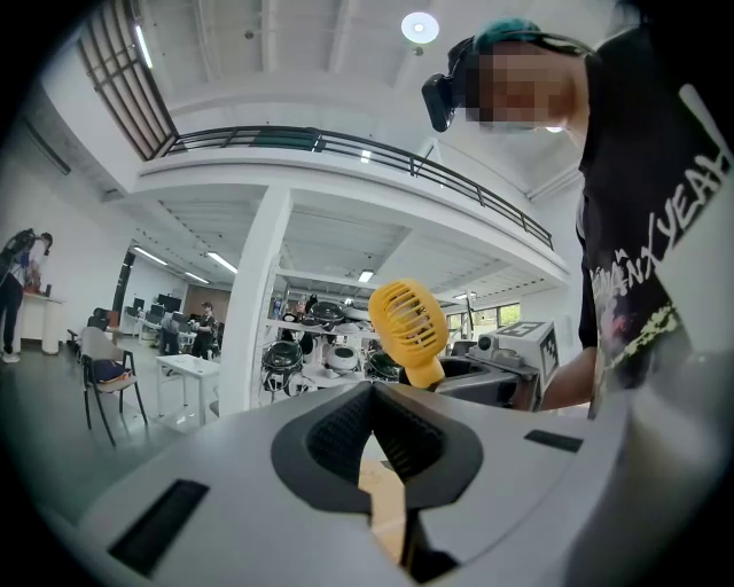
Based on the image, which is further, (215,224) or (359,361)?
(215,224)

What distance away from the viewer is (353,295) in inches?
78.48

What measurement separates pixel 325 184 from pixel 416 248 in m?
1.749

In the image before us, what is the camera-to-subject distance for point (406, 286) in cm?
14.5

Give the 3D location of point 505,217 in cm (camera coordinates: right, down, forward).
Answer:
(245.6, -143.1, 252.2)

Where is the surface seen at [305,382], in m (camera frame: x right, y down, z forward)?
(-0.493, 0.668, 1.215)

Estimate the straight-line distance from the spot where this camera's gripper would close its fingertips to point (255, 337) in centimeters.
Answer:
141.1

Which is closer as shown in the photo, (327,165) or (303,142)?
(327,165)

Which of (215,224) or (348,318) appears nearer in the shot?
(348,318)

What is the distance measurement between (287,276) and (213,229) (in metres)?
2.410

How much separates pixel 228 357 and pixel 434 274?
3690 mm

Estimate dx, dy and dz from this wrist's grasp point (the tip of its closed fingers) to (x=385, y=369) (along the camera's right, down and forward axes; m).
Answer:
(0.143, 0.631, 1.421)

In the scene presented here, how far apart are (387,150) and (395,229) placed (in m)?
1.192

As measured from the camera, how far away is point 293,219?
220.0 cm

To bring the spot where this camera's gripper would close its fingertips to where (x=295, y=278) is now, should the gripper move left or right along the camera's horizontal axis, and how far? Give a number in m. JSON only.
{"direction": "left", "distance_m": 0.674}

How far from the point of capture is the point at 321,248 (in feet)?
9.669

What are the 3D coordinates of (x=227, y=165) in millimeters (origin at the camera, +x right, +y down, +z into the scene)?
(-1476, -1359, 1248)

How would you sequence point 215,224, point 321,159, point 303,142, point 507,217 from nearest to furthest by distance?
point 321,159, point 303,142, point 215,224, point 507,217

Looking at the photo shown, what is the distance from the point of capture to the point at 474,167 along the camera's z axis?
2892 mm

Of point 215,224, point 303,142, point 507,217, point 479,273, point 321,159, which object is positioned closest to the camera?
point 321,159

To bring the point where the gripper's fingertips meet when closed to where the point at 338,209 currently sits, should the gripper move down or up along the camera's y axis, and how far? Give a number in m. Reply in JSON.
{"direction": "up", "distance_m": 0.949}

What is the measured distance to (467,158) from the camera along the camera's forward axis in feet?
9.438

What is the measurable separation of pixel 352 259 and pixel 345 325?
6.904ft

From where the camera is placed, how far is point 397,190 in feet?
5.446

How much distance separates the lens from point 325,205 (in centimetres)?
161.7

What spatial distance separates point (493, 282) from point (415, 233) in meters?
3.156

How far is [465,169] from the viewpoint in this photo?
2813 mm
